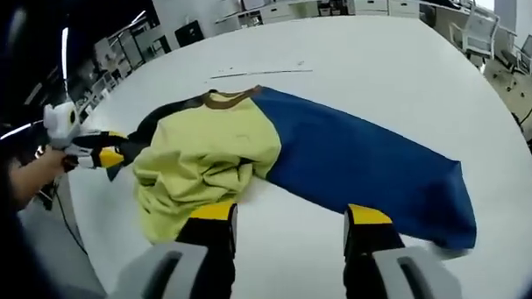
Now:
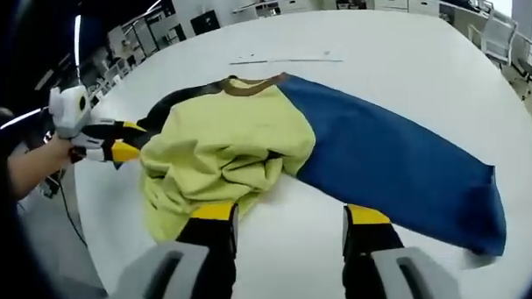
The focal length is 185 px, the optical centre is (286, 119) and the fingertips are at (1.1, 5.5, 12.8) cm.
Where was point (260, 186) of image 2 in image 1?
[234, 188]
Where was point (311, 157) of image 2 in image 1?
[278, 161]
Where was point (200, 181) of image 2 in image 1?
[185, 186]
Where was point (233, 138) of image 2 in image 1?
[211, 148]
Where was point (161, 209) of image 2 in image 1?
[154, 212]
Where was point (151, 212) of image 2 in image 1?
[144, 216]
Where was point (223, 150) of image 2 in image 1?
[202, 158]
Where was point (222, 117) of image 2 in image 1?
[203, 130]
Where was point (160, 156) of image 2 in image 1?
[150, 166]
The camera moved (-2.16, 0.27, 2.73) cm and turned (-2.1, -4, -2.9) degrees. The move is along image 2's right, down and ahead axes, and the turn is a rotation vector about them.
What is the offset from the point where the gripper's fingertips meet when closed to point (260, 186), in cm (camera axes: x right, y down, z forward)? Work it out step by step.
Match in image 1: (234, 188)
Lens distortion: too large to triangulate
Estimated depth ~ 16.3 cm
Right of the camera ~ -2.5 cm
Down from the camera ~ 6.2 cm
From the fingertips = (right, down, depth) - fingertips = (-2.5, 6.2, 16.3) - (1.1, 5.5, 12.8) = (-3.6, 0.7, 3.5) cm
Between the fingers? no
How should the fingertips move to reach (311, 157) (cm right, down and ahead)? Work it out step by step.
Match in image 1: (278, 161)
Lens distortion: small
Corrected for the turn = (278, 161) rotated by (2.1, 4, 2.9) degrees = (289, 154)
Shift in x = 289 - 311 = -22 px
Pixels from centre = 289 - 286 = 3 px
Depth = (focal length * move right - pixels from centre * move ahead) / shift = (185 * (-2.16) - 3 * 2.73) / (-22) = (-399.6 - 8.19) / (-22) = -407.79 / (-22) = 18.5 cm
Right of the camera = (x - centre x) * depth / focal length = (311 - 286) * 18.5 / 185 = 2.5 cm
Down from the camera = (y - centre y) * depth / focal length = (157 - 119) * 18.5 / 185 = 3.8 cm
From the fingertips = (right, down, depth) - fingertips = (2.5, 3.8, 18.5) - (1.1, 5.5, 12.8) = (1.4, -1.7, 5.7) cm
Between the fingers? no
